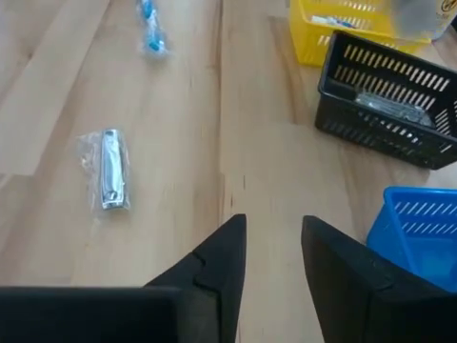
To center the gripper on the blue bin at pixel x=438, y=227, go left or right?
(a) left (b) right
b

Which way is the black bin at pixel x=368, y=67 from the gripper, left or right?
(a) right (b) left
a

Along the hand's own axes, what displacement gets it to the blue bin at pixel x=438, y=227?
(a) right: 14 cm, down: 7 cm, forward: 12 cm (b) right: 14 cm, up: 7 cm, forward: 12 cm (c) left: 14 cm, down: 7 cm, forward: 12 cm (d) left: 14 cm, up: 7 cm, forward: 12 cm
a

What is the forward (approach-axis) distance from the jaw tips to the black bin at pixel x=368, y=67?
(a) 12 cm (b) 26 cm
b

